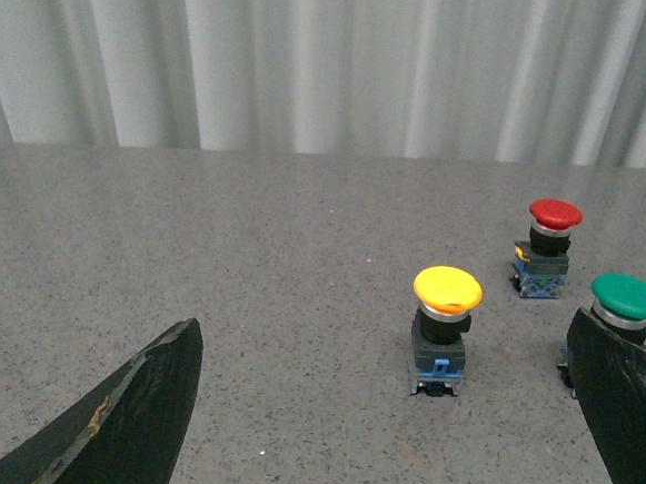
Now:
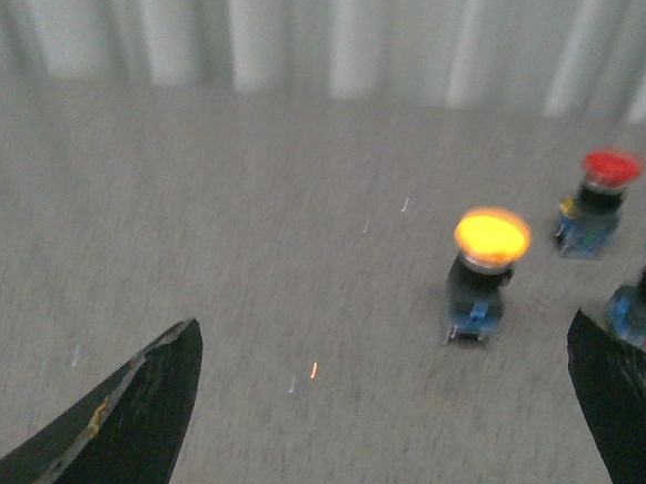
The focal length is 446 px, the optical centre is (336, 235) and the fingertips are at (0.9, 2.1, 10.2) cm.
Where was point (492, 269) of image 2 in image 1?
[452, 317]
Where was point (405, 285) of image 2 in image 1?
[373, 336]
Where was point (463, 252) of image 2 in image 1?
[423, 302]
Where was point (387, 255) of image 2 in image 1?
[354, 306]
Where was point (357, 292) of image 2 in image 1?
[326, 345]
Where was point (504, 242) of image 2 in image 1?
[459, 292]
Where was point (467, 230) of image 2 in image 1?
[424, 282]
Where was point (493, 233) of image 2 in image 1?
[449, 283]
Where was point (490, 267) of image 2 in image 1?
[451, 315]
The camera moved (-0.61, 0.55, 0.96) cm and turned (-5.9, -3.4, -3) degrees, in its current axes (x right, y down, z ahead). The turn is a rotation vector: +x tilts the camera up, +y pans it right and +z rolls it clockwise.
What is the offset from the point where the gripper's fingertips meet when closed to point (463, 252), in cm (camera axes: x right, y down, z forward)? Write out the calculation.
Same point in image 1: (423, 302)
Lens distortion: small
Corrected for the turn = (423, 302) rotated by (5.9, 3.4, 3) degrees = (447, 261)
Disparity in x = 447 − 463 = -16 px
Pixels from centre = 447 − 336 = 111 px
Depth = (focal length × move right − pixels from centre × move ahead) / disparity = (446 × (-0.61) − 111 × 0.96) / (-16) = (-272.06 − 106.56) / (-16) = -378.62 / (-16) = 23.7 cm
Right of the camera = (x − centre x) × depth / focal length = (463 − 336) × 23.7 / 446 = 6.7 cm
Down from the camera = (y − centre y) × depth / focal length = (252 − 235) × 23.7 / 446 = 0.9 cm
Offset = (right, down, depth) − fingertips = (6.7, 0.9, 23.7) − (0.9, 2.1, 10.2) = (5.8, -1.2, 13.5) cm
Between the fingers? no
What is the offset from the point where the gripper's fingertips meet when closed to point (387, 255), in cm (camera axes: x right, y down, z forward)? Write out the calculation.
Same point in image 1: (354, 306)
Lens distortion: small
Corrected for the turn = (354, 306) rotated by (5.9, 3.4, 3) degrees = (378, 261)
Disparity in x = 378 − 387 = -9 px, too small to triangulate
Estimated depth ≈ 34.3 cm
Right of the camera = (x − centre x) × depth / focal length = (387 − 336) × 34.3 / 446 = 3.9 cm
Down from the camera = (y − centre y) × depth / focal length = (255 − 235) × 34.3 / 446 = 1.5 cm
Offset = (right, down, depth) − fingertips = (3.9, 1.5, 34.3) − (0.9, 2.1, 10.2) = (3.0, -0.6, 24.1) cm
Between the fingers? no
